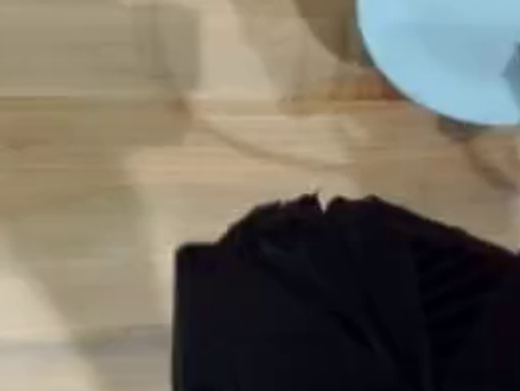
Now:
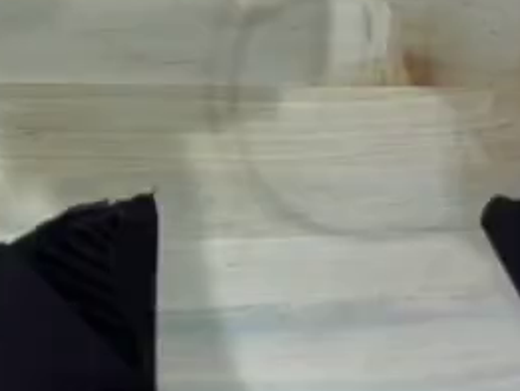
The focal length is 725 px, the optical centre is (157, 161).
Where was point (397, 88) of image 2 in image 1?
[369, 101]
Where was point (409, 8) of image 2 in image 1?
hidden
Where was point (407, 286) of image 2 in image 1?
hidden
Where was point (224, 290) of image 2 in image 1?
hidden
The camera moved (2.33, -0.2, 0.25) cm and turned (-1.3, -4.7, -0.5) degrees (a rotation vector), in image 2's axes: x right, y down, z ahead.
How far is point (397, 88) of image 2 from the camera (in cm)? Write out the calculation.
Same point in image 1: (369, 101)
Lens distortion: small
Without the rotation = (369, 101) rotated by (1.3, 4.7, 0.5) degrees = (436, 85)
Parallax in x = 436 - 397 = 39 px
Pixels from centre = 436 - 157 = 279 px
Depth = (focal length × move right - pixels from centre × move ahead) / parallax = (725 × 2.33 - 279 × 0.25) / 39 = (1689.25 - 69.75) / 39 = 1619.5 / 39 = 41.5 cm
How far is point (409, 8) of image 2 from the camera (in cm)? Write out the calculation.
Same point in image 1: hidden, so can't triangulate
Estimated depth ≈ 39.5 cm
